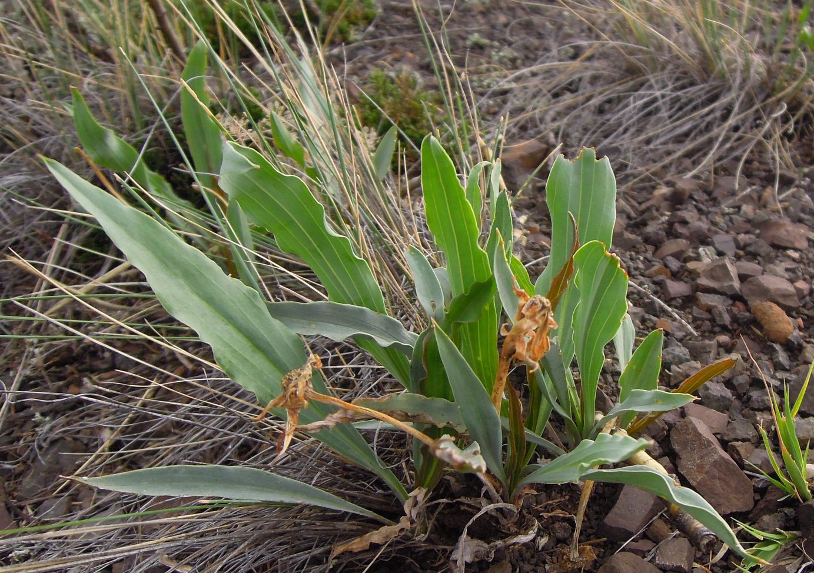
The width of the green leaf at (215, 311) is 0.025 metres.
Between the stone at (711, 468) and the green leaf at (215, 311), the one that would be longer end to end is the green leaf.
